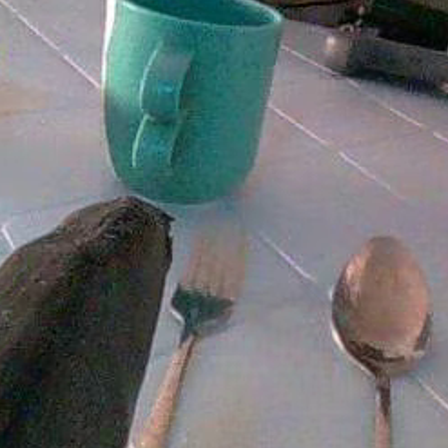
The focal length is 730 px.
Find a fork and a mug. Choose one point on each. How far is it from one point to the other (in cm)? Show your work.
Fork: pixel (205, 296), depth ≈ 28.9 cm
Mug: pixel (189, 55), depth ≈ 30.0 cm
Offset across the image ≈ 9.7 cm
Depth offset = 30.0 - 28.9 = 1.1 cm
Straight-line distance = sqrt(offset across the image^2 + depth offset^2) = sqrt(9.7^2 + 1.1^2) = 9.8 cm
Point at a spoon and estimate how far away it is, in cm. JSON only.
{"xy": [381, 318], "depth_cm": 27.8}
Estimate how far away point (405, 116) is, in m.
0.556
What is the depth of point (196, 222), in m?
0.341
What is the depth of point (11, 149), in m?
0.369
